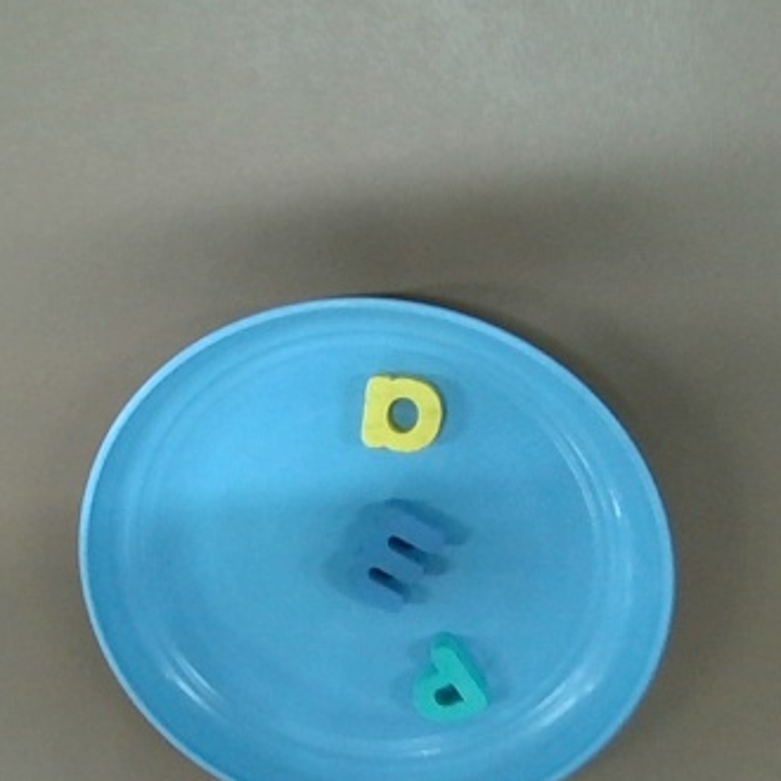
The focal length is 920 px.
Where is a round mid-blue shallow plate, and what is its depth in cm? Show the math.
Location: (237, 483)
Edges: (81, 562), (670, 562)
Size in the image = 670 − 81 = 589 px
Actual size ≈ 19.3 cm
Distance = focal length × actual size ÷ size in the image = 920 × 19.3 ÷ 589 = 30.1 cm
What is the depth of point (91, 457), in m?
0.330
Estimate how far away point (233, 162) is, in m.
0.280
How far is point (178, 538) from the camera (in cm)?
32.7
